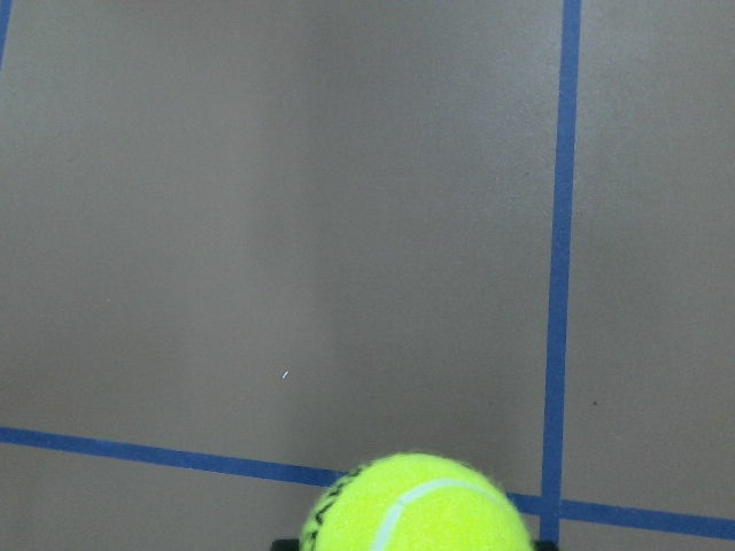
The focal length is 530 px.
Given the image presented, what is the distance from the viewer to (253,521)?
1.029 ft

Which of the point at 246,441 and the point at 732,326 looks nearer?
the point at 732,326

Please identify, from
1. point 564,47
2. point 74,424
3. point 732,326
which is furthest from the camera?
point 74,424

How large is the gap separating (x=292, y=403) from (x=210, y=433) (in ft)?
0.181

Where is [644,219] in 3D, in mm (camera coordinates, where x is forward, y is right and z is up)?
(295, 154, 30)

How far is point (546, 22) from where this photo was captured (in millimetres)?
318

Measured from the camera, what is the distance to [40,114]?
0.376 meters

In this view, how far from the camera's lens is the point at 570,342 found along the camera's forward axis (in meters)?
0.294

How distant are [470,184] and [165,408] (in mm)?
233

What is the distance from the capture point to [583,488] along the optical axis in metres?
0.284

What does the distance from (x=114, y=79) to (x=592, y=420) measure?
1.235 ft

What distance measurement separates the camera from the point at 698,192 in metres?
0.292

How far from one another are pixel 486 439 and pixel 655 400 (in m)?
0.092

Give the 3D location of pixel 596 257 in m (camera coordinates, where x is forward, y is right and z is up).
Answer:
(0.297, 0.128, 0.009)

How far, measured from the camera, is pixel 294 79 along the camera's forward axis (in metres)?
0.344

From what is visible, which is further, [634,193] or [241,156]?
[241,156]

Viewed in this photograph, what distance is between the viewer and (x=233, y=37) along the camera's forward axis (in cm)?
35.5

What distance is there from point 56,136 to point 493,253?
310mm

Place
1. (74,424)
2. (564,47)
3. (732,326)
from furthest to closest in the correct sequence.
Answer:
1. (74,424)
2. (564,47)
3. (732,326)

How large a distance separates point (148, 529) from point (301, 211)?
0.713 ft

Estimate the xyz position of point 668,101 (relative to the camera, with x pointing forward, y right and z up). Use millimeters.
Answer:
(300, 171, 98)

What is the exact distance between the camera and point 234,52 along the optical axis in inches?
13.94

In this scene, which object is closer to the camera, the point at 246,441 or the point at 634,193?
the point at 634,193
